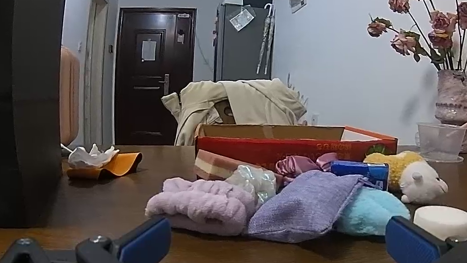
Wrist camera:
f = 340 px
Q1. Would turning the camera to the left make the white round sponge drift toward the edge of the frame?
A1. yes

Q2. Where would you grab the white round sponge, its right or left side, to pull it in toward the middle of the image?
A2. left

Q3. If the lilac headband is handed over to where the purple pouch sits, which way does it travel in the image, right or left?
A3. right

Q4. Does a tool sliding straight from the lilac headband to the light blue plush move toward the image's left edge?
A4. no

